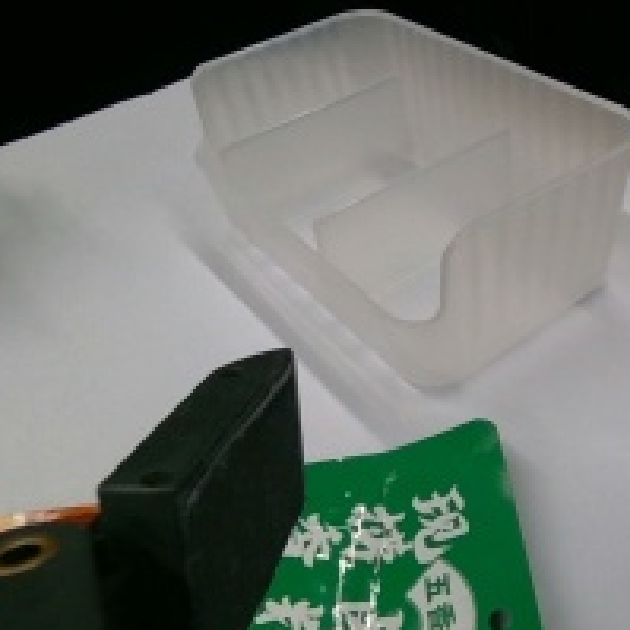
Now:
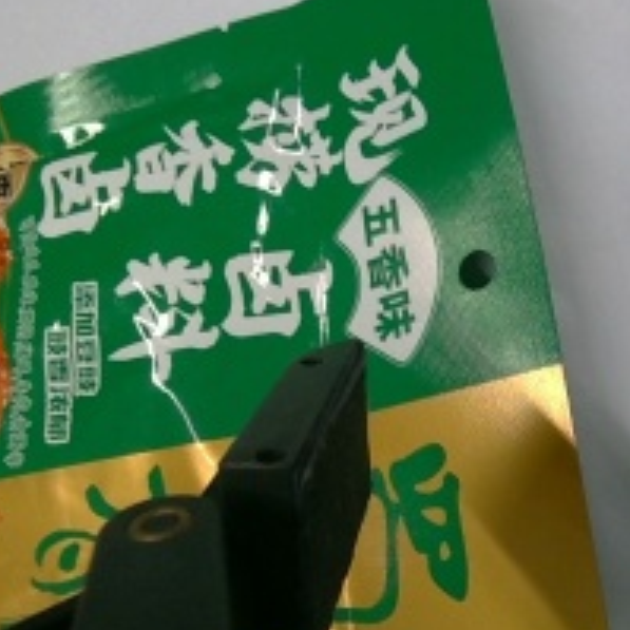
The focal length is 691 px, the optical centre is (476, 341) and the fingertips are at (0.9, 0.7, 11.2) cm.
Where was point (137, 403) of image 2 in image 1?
out of view
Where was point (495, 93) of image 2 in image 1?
[511, 518]
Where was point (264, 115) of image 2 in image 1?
[362, 515]
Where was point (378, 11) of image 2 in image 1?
[437, 462]
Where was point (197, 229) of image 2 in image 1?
[315, 583]
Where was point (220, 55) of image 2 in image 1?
[335, 475]
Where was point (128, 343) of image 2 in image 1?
out of view
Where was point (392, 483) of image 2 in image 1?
out of view
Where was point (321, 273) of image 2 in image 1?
[394, 617]
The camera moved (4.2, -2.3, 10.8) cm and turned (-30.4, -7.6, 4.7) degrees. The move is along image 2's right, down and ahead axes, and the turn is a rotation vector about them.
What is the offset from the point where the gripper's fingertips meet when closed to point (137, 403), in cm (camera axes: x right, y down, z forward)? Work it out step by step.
Match in image 1: out of view, so can't triangulate
Depth by eye ≈ 14.9 cm
Right of the camera = (x - centre x) × depth / focal length = (137 - 476) × 14.9 / 691 = -7.3 cm
Down from the camera = (y - centre y) × depth / focal length = (403 - 341) × 14.9 / 691 = 1.3 cm
Offset = (right, down, depth) - fingertips = (-7.3, 1.3, 14.9) - (0.9, 0.7, 11.2) = (-8.2, 0.6, 3.7) cm
Would the fingertips close on that exact spot? no
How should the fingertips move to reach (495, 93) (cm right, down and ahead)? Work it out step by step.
Match in image 1: (511, 518)
Lens distortion: small
With the camera's turn undone = (511, 518) rotated by (30.4, 7.6, -4.7) degrees = (606, 134)
Shift in x = 606 - 495 = 111 px
Pixels from centre = 606 - 476 = 130 px
Depth = (focal length × move right - pixels from centre × move ahead) / shift = (691 × 4.2 - 130 × 10.8) / 111 = (2902.2 - 1404) / 111 = 1498.2 / 111 = 13.5 cm
Right of the camera = (x - centre x) × depth / focal length = (495 - 476) × 13.5 / 691 = 0.4 cm
Down from the camera = (y - centre y) × depth / focal length = (93 - 341) × 13.5 / 691 = -4.8 cm
Offset = (right, down, depth) - fingertips = (0.4, -4.8, 13.5) - (0.9, 0.7, 11.2) = (-0.5, -5.5, 2.3) cm
Would the fingertips close on that exact spot? no
